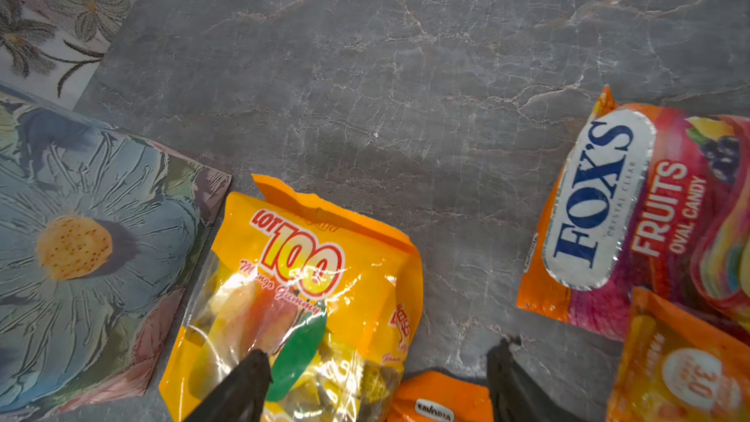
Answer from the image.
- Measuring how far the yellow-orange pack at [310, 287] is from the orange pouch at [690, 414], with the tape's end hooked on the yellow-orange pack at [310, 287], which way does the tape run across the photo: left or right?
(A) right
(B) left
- A
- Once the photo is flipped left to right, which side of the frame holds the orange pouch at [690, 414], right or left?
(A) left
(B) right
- A
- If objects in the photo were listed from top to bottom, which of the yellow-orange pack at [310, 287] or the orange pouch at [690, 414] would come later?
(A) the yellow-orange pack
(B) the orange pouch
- B
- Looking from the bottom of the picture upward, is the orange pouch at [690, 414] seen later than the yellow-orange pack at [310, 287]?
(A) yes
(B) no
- B
